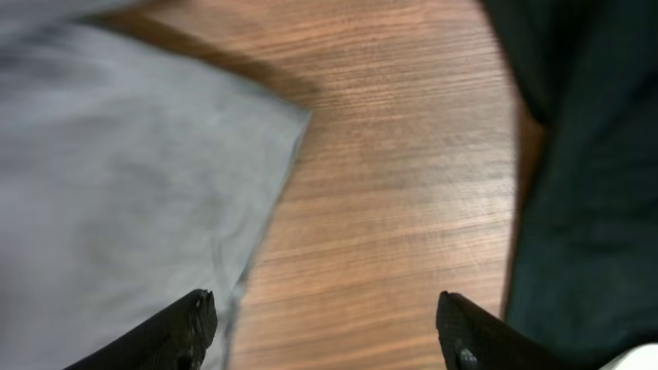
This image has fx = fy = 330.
1. Can you tell how far the spot at pixel x=580, y=313 is from the camera? Reply in plain English.
From where the picture was taken, the spot at pixel x=580, y=313 is about 25.8 cm away.
2. distance camera the spot at pixel x=228, y=342
Reply in plain English.
The estimated depth of the spot at pixel x=228, y=342 from the camera is 24.7 cm.
3. Would you say the spot at pixel x=297, y=38 is behind the spot at pixel x=369, y=237, depth-wise, from the camera's view? Write 1 for yes and 0 for no.
0
